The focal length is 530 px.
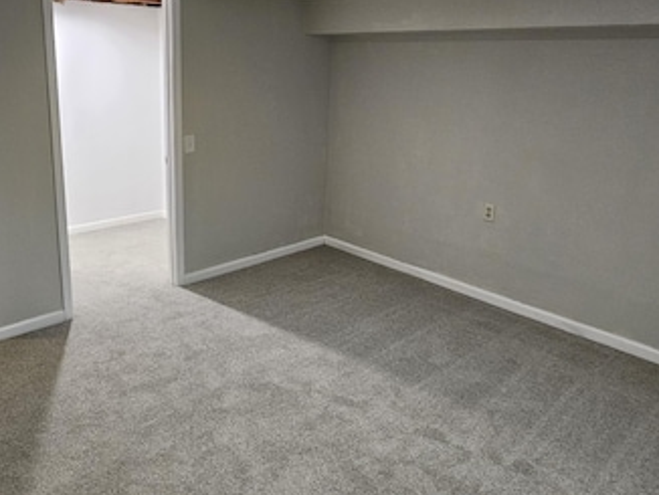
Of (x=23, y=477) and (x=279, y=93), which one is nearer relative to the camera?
(x=23, y=477)

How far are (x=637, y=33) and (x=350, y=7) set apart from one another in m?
1.80

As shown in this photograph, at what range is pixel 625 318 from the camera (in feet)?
11.3

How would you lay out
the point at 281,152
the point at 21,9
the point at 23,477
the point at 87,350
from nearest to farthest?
1. the point at 23,477
2. the point at 21,9
3. the point at 87,350
4. the point at 281,152

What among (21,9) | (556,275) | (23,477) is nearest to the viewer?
(23,477)

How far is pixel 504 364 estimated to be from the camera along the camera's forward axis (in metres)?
3.22

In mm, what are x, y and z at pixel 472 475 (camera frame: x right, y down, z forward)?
(541, 887, 2402)

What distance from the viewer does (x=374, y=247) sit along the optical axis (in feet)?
15.1

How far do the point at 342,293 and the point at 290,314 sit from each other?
19.9 inches

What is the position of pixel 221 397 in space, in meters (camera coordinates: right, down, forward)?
(-0.56, 0.72, 2.72)

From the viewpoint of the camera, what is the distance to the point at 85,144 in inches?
190

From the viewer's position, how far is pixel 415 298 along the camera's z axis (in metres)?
3.98

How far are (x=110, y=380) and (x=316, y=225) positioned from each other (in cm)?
250

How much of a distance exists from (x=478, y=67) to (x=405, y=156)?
0.85 m

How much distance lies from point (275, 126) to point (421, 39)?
127 cm

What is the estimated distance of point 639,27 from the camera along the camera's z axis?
282cm

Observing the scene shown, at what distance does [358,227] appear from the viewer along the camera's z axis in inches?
183

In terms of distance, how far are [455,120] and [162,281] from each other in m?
2.45

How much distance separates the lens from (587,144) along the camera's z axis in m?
3.30

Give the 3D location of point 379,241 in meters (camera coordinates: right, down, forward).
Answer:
(0.37, -0.08, 4.54)

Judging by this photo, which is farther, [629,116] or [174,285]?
[174,285]

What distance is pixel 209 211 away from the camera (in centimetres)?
393

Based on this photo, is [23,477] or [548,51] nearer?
[23,477]
